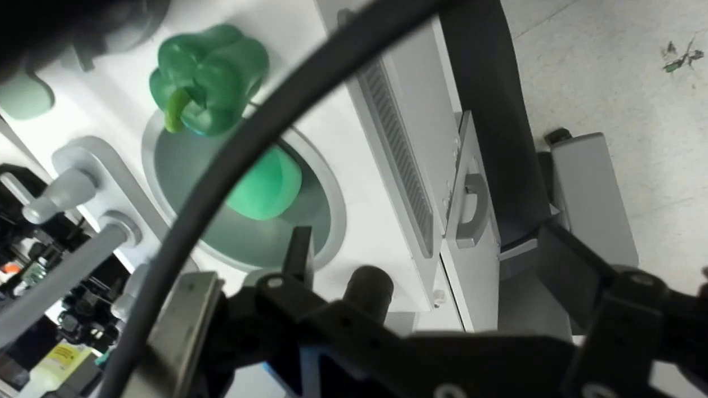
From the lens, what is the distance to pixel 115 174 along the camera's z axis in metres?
0.320

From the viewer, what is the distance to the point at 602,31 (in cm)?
94.4

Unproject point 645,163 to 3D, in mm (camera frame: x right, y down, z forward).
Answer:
(765, -93, 1088)

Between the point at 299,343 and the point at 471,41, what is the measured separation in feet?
1.914

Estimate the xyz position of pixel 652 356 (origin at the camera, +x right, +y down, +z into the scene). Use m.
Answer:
(0.058, 0.031, 0.081)

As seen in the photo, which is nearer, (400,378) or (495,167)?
(400,378)

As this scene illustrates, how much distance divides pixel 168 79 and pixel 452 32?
1.625 feet

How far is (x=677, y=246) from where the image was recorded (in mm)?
1199

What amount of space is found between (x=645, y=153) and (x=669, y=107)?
0.127 m

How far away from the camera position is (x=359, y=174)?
0.259 metres

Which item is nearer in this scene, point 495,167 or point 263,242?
point 263,242

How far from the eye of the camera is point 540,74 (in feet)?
3.390

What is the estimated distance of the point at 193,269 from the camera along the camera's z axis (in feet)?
1.239

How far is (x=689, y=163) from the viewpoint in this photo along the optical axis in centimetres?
105.7

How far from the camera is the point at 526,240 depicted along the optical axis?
0.716 meters

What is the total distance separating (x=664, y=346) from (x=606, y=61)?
1063 mm

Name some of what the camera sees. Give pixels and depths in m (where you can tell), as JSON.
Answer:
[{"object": "black cable", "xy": [308, 86]}, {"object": "pepper", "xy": [218, 74], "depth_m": 0.194}, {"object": "bottle", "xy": [369, 291], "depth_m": 0.293}]

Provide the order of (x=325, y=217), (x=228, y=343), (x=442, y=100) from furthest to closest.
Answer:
(x=442, y=100) → (x=325, y=217) → (x=228, y=343)
